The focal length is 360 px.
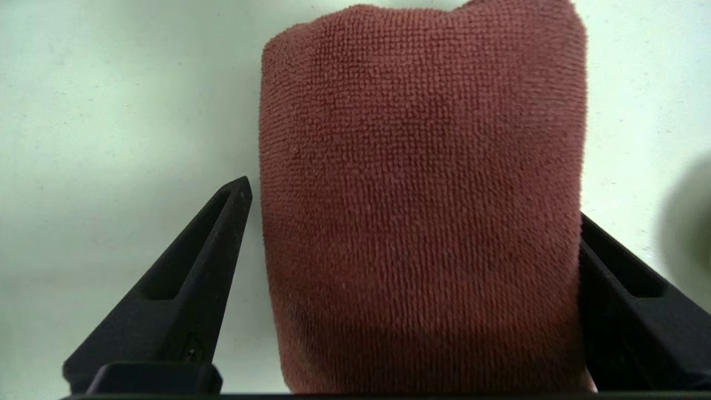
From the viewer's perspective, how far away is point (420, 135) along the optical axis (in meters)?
0.079

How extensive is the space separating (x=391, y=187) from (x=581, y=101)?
0.049 m

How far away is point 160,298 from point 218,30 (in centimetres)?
9.9

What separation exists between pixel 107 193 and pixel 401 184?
0.122m

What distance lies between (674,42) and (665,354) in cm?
12.0

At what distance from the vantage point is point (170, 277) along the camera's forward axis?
0.266 feet

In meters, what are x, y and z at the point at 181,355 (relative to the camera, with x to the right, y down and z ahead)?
(-0.035, 0.031, 0.071)

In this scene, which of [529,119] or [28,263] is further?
[28,263]

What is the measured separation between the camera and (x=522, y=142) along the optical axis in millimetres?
78

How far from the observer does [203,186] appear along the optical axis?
5.41 inches

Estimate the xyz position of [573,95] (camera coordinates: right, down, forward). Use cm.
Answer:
(5.0, -2.4, 8.1)

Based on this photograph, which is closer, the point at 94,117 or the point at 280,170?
the point at 280,170

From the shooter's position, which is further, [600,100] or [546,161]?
[600,100]

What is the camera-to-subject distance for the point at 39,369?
14.9 centimetres

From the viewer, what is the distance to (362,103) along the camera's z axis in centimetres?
8.0

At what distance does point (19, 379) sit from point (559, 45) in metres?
0.227

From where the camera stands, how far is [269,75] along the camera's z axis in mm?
99

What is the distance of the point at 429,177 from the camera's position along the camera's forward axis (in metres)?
0.079

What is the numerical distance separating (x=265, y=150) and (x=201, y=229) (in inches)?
1.07

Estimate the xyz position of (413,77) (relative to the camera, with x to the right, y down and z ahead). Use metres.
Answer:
(0.013, -0.027, 0.078)

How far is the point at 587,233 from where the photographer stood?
9.2 cm
